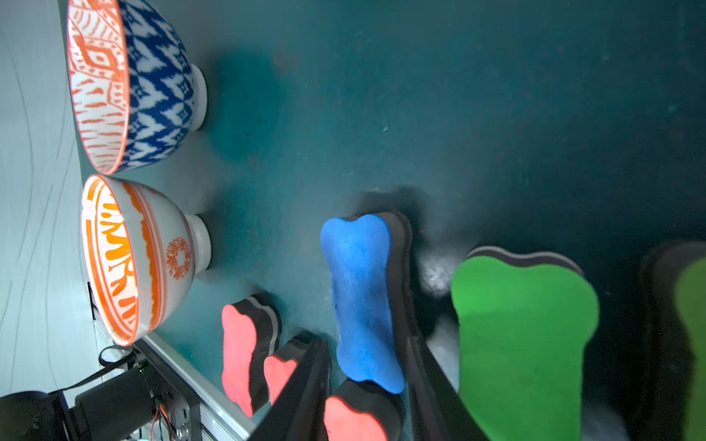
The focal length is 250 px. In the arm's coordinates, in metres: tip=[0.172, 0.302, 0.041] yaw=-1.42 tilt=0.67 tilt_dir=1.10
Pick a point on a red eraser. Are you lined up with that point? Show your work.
Red eraser: at (251, 323)
Going straight down, the gripper lands at: (384, 343)
Gap right in the picture: about -0.096 m
Gap up in the picture: about -0.020 m (measured parallel to the ground, though from here the point appears above the landing spot)
Picture right, in the arm's axes = (cos(yaw), sin(yaw)) = (cos(-1.42), sin(-1.42)) = (0.150, -0.989)
Picture up, in the arm's axes = (-sin(yaw), cos(yaw)) = (0.989, 0.150)
Move = gap right * picture right + gap up * picture up = -0.096 * (0.150, -0.989) + (-0.020) * (0.989, 0.150) = (-0.034, 0.092) m
Target = tip + move = (0.172, 0.302) + (-0.034, 0.092) = (0.138, 0.394) m
Length of the move = sqrt((-0.034)^2 + 0.092^2) = 0.098 m
Lined up (within 0.02 m)? 0.098 >= 0.02, so no
